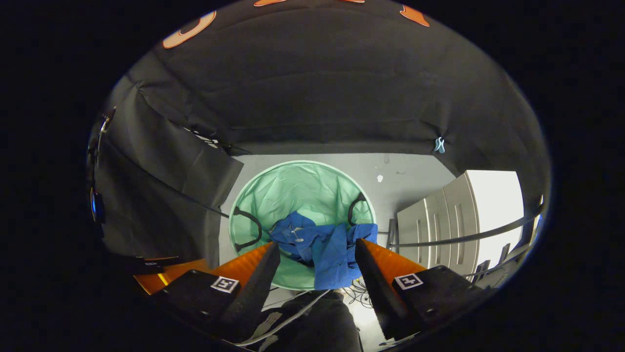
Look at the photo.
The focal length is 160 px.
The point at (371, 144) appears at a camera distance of 101.1 cm.
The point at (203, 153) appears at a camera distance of 80.0 cm.
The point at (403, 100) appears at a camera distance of 63.1 cm.
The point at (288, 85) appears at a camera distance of 56.4 cm.
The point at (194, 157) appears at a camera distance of 73.7 cm.
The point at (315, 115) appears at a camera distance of 76.4 cm.
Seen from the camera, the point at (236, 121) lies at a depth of 74.0 cm.
